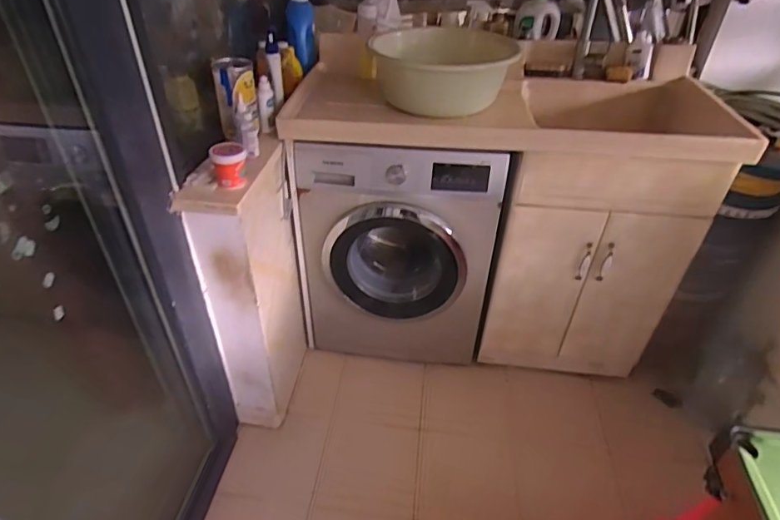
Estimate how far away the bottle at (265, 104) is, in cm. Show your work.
Edge pixels: (263, 75), (268, 133)
True size ≈ 15.0 cm
Size in the image = √((268 - 263)² + (133 - 75)²) = 58 px
Focal length ≈ 480 px
Distance from the camera = focal length × true size / size in the image = 480 × 15.0 / 58 = 124.1 cm
